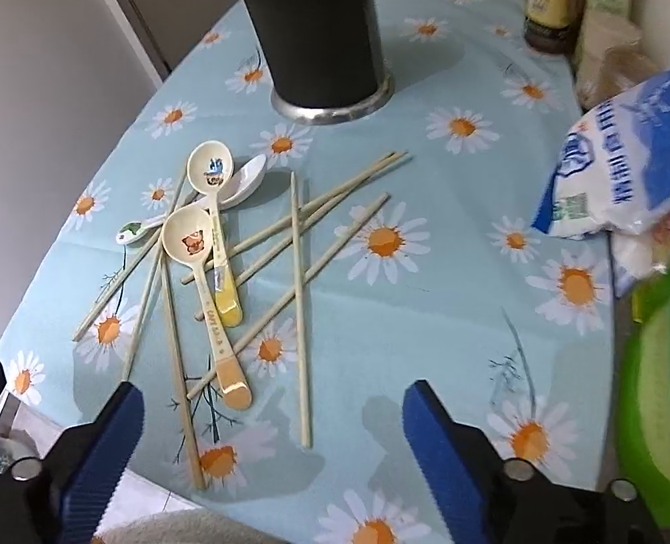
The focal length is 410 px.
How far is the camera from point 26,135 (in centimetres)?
109.9

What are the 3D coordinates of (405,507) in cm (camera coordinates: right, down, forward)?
(4.2, 12.3, 18.9)

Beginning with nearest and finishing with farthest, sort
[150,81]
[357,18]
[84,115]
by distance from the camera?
[357,18] → [84,115] → [150,81]

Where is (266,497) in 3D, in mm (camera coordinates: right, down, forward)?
(-34, 124, 200)

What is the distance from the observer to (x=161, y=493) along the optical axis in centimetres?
103.9

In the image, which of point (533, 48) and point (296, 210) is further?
point (533, 48)

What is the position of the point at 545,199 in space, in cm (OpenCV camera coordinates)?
(15.6, -5.3, 27.0)

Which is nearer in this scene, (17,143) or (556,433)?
(556,433)

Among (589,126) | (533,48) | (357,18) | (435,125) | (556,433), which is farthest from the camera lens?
(533,48)

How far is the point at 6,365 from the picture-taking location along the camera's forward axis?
0.267 metres

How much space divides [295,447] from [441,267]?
0.464 ft

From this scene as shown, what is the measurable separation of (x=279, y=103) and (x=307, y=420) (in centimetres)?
28.2

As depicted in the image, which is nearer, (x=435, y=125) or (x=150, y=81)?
(x=435, y=125)

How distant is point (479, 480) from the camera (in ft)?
0.244

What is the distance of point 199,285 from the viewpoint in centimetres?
26.5

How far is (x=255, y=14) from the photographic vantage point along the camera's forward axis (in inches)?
10.84

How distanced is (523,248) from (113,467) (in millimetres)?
259

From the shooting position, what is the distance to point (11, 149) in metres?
1.055

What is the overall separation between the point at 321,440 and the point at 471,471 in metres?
0.150

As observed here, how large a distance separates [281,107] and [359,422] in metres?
0.283

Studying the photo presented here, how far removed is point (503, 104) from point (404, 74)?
0.102m

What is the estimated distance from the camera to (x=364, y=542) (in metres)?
0.181

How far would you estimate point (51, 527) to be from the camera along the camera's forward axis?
53 mm
